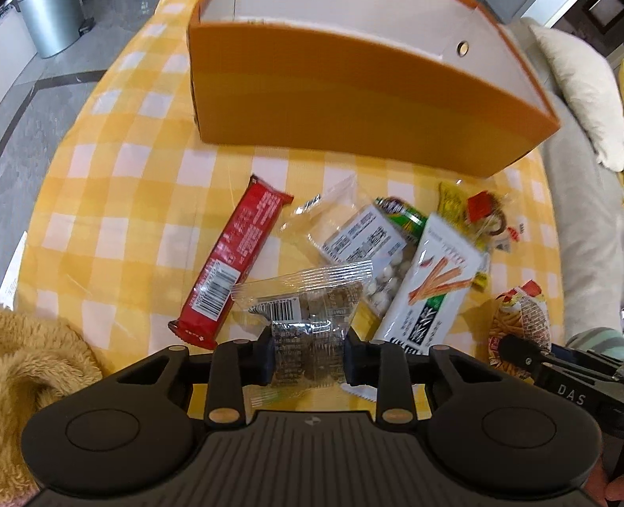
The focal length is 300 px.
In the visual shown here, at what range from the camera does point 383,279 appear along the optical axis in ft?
0.665

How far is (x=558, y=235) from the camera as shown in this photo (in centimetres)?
41.3

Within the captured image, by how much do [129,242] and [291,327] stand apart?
0.459 ft

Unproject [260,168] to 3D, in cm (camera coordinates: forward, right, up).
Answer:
(22.0, -4.0, 6.6)

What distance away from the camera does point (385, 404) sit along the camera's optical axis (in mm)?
64

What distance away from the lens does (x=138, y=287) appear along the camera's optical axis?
0.584 ft

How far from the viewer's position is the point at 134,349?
0.548 feet

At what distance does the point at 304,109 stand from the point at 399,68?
0.070 m

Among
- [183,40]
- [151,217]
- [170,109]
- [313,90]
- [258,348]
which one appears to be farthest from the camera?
[183,40]

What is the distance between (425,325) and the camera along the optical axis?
0.621ft

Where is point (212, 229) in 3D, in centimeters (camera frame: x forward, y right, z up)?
(20.0, -7.0, 1.7)

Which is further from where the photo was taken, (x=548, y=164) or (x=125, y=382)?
(x=548, y=164)

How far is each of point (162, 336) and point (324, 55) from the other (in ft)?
0.658

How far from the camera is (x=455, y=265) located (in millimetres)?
196

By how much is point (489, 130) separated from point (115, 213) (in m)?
0.302

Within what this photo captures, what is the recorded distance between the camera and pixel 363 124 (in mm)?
202

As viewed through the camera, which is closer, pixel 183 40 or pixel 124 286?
pixel 124 286

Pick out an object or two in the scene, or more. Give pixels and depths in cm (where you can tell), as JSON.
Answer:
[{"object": "pale cushion", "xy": [579, 95]}, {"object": "metal bin", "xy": [49, 24]}, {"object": "red bar", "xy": [231, 261], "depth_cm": 18.3}, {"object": "fluffy tan blanket", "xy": [30, 371]}, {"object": "open orange box", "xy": [350, 99], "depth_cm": 17.5}]
